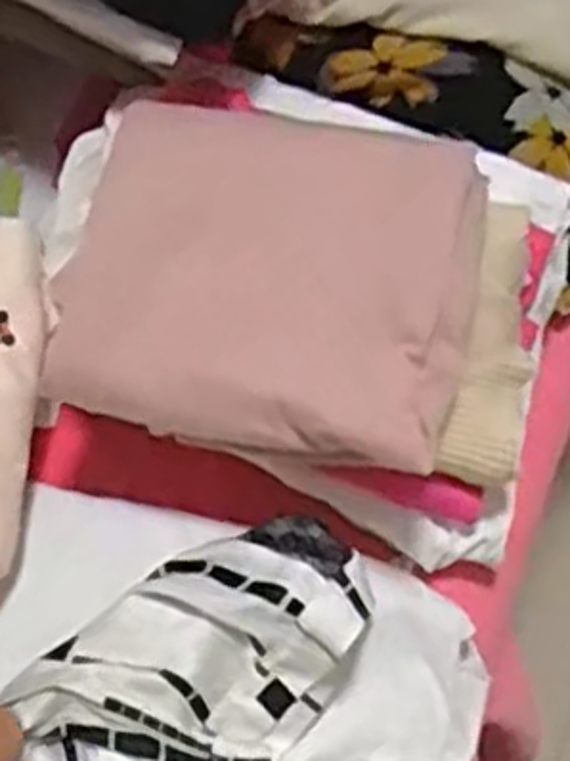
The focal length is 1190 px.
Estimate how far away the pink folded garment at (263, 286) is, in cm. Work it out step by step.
Edge pixels: (49, 278), (469, 342)
Real size ≈ 19.3 cm
Size in the image = sqrt((469 - 49)^2 + (342 - 278)^2) = 425 px
Distance = focal length * real size / size in the image = 1190 * 19.3 / 425 = 54.0 cm
